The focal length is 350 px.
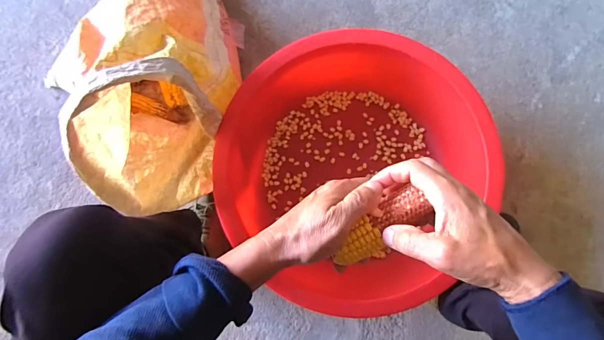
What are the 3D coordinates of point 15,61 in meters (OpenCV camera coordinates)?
(-0.711, -0.270, 0.859)

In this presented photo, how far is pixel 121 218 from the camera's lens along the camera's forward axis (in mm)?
378

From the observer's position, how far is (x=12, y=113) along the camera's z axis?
2.757ft

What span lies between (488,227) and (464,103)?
1.431 ft

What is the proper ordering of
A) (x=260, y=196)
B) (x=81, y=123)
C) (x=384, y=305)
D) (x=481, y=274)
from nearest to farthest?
(x=481, y=274)
(x=81, y=123)
(x=384, y=305)
(x=260, y=196)

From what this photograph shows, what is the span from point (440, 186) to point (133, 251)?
13.86 inches

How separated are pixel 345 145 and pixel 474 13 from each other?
1.411ft

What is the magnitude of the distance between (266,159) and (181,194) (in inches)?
8.22

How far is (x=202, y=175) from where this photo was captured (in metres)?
0.708

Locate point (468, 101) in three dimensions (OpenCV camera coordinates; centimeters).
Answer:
(30.6, -12.6, 63.6)

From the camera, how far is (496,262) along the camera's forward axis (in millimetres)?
256

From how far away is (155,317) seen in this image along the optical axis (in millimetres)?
276

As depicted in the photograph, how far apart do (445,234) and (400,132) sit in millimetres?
527

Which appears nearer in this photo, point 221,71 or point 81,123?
point 81,123

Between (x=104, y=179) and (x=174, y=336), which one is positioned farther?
(x=104, y=179)

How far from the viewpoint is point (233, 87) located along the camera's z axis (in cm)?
68.9

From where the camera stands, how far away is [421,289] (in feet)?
1.968

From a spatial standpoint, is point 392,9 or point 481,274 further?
point 392,9

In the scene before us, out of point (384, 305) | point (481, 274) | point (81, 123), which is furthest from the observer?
point (384, 305)

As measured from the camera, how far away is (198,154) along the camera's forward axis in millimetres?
699

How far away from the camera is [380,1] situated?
0.817 metres

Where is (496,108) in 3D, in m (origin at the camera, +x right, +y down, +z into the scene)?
(0.440, -0.139, 0.783)

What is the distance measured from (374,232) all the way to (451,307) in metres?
0.385
